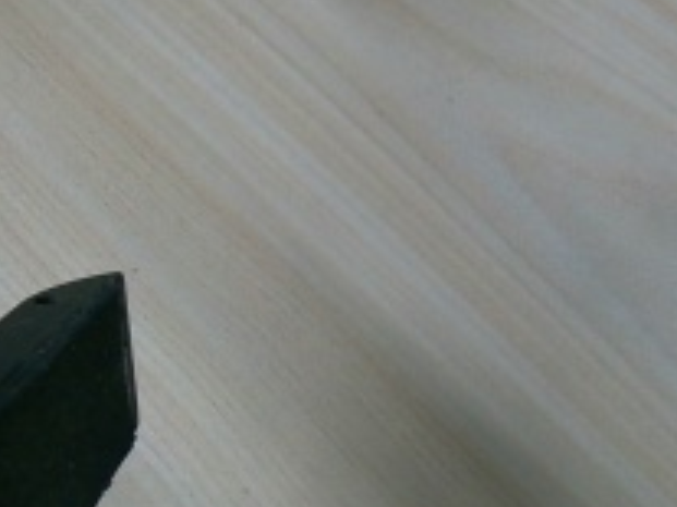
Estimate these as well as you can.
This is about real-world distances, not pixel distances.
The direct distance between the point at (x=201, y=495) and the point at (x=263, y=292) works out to 4.4 centimeters.
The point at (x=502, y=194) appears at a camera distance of 15.7 centimeters.
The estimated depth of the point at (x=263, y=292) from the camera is 15.8 centimeters.
